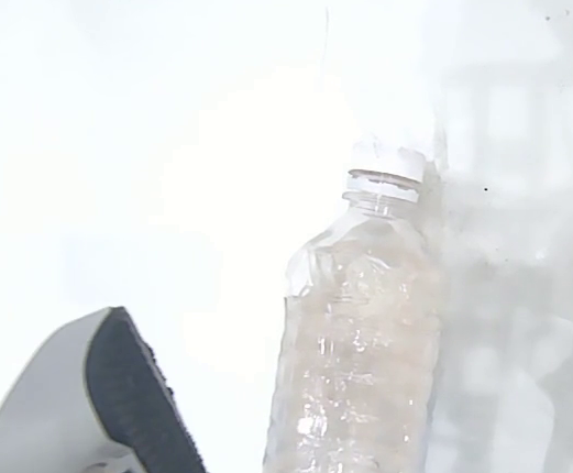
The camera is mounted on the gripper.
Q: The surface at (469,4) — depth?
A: Around 235 millimetres
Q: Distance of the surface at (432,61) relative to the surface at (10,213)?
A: Around 207 millimetres
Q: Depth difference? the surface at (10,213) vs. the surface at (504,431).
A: Around 52 millimetres
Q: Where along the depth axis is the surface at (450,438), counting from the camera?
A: Around 233 millimetres
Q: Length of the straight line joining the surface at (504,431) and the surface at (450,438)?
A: Around 27 millimetres
